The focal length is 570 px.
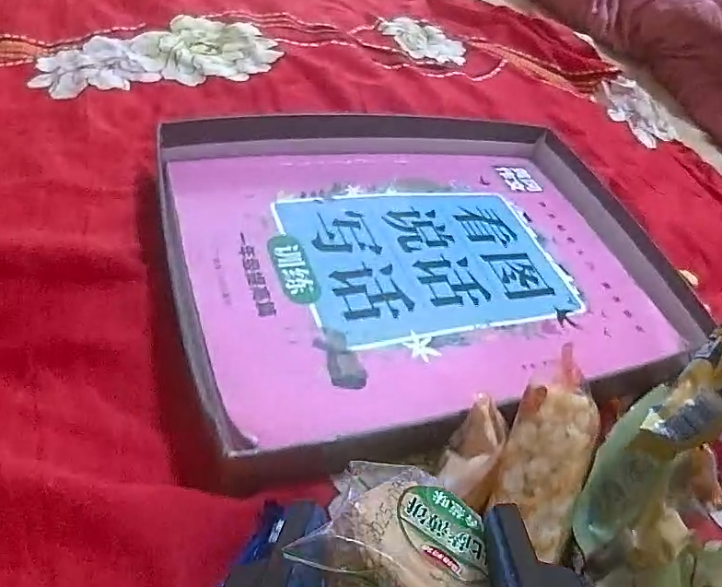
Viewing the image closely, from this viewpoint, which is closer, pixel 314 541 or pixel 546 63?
pixel 314 541

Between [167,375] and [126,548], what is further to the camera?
[167,375]

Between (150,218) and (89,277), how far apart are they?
0.191ft

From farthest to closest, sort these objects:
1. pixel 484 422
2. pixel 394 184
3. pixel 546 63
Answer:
pixel 546 63 > pixel 394 184 > pixel 484 422

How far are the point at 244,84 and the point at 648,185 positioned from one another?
1.214 feet

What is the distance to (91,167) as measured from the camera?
1.016 feet

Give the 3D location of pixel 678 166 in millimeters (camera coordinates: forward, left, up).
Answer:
(563, -353, 155)

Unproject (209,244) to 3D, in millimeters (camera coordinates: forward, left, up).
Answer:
(297, 81, 27)

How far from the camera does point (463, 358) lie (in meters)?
0.28

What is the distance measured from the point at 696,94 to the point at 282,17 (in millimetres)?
613

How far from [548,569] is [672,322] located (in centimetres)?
30.6

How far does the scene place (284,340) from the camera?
0.26 meters

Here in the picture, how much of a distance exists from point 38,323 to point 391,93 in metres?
0.33

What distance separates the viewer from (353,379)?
258 millimetres

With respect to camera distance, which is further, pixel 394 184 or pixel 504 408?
pixel 394 184

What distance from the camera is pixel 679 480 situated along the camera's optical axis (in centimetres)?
22.1

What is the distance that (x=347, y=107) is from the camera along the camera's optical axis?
42.6cm

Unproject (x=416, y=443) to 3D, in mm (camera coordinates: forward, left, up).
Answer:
(224, -22, -61)

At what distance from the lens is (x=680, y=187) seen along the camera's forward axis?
0.51 metres

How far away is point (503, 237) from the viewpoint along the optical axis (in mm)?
364

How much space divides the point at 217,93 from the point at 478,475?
33.4 cm

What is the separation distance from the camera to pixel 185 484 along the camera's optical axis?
205 millimetres

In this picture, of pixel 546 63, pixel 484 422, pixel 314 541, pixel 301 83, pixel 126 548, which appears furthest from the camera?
pixel 546 63
